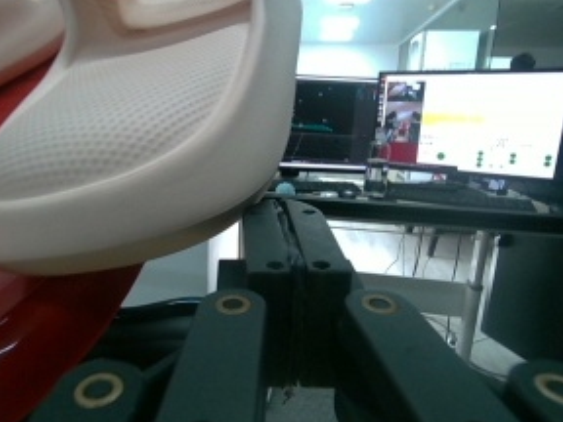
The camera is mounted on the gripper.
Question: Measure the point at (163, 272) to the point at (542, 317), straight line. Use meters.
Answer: about 1.43 metres

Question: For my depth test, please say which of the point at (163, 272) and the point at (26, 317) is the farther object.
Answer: the point at (163, 272)

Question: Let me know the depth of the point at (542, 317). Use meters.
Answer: about 1.59 metres

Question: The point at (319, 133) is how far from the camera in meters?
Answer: about 1.65 metres

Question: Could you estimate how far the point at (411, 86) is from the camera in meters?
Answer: about 1.60 metres

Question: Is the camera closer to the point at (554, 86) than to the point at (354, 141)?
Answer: yes

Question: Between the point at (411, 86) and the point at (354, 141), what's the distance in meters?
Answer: about 0.28 metres

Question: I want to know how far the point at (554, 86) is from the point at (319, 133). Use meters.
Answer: about 0.76 metres

